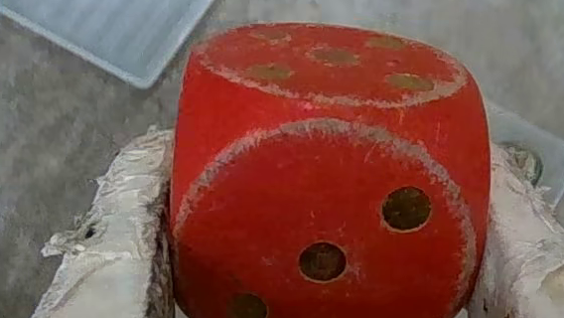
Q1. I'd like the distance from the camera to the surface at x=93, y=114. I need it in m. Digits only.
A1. 0.724

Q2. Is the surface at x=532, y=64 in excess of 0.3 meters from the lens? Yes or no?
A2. yes

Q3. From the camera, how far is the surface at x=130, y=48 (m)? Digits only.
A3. 0.752

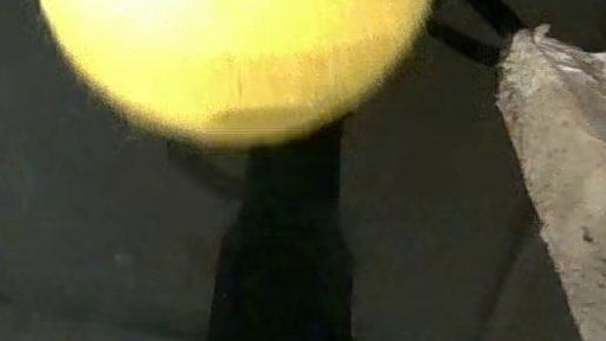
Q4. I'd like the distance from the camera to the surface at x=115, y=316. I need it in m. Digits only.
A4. 0.201

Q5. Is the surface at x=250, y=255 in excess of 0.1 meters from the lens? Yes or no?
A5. yes

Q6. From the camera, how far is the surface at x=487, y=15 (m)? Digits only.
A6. 0.162

